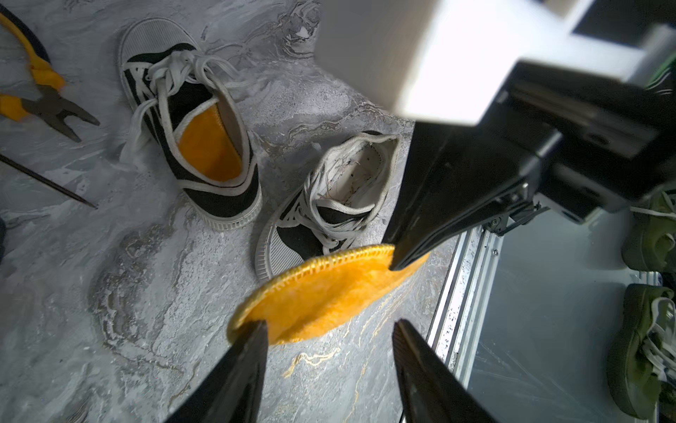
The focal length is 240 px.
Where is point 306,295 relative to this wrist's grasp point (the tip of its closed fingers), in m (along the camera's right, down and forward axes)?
(-0.011, -0.012, 0.006)

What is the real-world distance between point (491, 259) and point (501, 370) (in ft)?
0.533

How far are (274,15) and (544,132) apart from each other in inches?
15.73

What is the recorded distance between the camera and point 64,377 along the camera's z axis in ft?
0.714

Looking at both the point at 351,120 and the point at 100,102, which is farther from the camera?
the point at 351,120

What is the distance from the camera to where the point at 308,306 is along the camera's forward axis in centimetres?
10.8

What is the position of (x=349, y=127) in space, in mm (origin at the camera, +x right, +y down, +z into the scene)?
(26, -106, 369)

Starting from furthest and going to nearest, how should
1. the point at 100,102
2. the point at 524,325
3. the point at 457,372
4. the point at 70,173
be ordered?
the point at 524,325 > the point at 457,372 > the point at 100,102 > the point at 70,173

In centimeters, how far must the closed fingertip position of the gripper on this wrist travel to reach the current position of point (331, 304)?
2.5

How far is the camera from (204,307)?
0.263 m

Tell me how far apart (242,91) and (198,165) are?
0.130 metres

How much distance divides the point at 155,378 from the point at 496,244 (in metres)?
0.520

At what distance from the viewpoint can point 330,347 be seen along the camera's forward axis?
0.987ft

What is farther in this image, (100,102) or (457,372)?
(457,372)

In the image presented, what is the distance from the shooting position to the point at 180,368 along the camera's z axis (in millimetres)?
247

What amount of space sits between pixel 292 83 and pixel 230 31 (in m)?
0.106

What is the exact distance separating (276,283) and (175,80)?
9.20 inches

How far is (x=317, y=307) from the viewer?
0.114 m

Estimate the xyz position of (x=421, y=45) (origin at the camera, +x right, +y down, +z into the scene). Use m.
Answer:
(0.018, -0.029, 0.047)

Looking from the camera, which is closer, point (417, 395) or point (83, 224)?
point (417, 395)

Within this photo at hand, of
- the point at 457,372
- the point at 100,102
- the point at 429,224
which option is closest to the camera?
the point at 429,224

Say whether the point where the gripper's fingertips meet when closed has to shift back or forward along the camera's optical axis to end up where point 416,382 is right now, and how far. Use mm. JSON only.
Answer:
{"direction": "back", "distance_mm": 21}

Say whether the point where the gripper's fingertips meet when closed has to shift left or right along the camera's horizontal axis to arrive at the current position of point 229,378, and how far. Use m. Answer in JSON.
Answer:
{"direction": "left", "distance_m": 0.029}

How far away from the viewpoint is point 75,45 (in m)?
0.268

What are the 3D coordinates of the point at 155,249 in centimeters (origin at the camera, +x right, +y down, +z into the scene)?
(-19.4, 5.1, 25.8)

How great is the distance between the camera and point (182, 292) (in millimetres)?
259

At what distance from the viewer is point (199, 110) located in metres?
0.227
